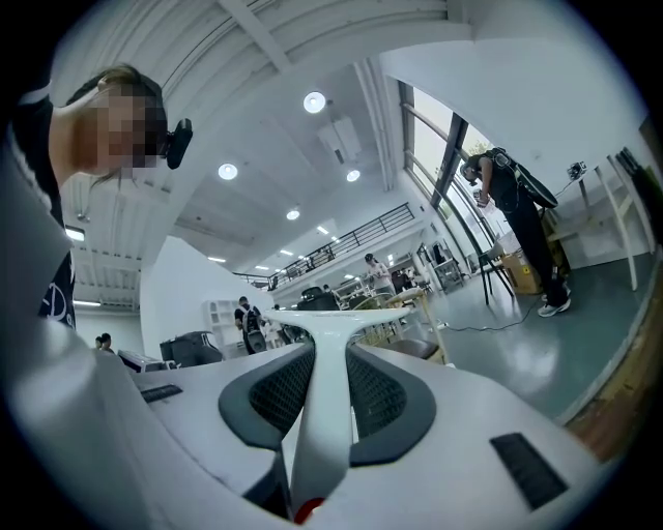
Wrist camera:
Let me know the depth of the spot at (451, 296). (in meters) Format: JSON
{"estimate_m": 3.002}
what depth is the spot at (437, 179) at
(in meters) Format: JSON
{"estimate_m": 3.324}
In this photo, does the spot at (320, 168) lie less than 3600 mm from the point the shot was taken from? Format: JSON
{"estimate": false}
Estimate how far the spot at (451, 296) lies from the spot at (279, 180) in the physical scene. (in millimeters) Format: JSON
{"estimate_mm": 6258}
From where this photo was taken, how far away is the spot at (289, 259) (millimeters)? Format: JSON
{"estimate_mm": 7880}
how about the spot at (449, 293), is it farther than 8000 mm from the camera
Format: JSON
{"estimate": false}
